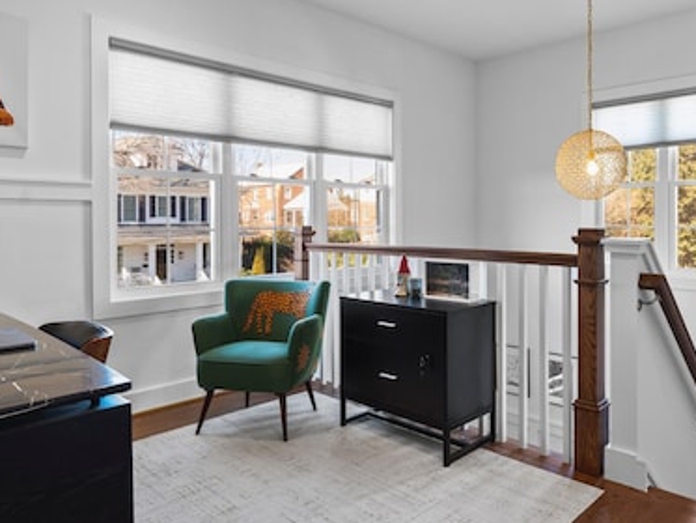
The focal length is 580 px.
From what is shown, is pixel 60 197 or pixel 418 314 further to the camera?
pixel 60 197

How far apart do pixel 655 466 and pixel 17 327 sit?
2546 mm

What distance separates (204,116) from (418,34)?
219 cm

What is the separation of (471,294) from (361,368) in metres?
0.71

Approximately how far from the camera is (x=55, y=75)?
3.30m

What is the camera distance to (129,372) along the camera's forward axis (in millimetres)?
3655

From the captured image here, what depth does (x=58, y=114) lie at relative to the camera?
334 cm

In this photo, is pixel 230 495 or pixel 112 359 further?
pixel 112 359

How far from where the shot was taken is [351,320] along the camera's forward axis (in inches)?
124

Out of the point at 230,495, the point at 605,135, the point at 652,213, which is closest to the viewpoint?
the point at 230,495

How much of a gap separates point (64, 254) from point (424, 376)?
6.84 feet

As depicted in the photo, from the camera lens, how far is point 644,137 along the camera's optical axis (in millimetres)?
4451

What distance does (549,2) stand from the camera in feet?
13.6

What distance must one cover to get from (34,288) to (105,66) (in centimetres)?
127

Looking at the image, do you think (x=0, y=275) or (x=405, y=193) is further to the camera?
(x=405, y=193)

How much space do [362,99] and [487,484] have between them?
3309mm

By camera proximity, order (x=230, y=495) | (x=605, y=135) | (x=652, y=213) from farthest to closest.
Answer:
(x=652, y=213)
(x=605, y=135)
(x=230, y=495)

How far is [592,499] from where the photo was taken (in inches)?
89.4

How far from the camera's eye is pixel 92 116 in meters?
3.43

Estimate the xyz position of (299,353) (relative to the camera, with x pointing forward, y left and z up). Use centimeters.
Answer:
(306, 23, -47)

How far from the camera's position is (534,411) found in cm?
446

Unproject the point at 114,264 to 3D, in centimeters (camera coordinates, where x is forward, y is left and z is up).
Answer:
(363, 134, -1)

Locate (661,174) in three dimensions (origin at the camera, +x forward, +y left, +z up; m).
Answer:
(4.39, -2.58, 0.71)
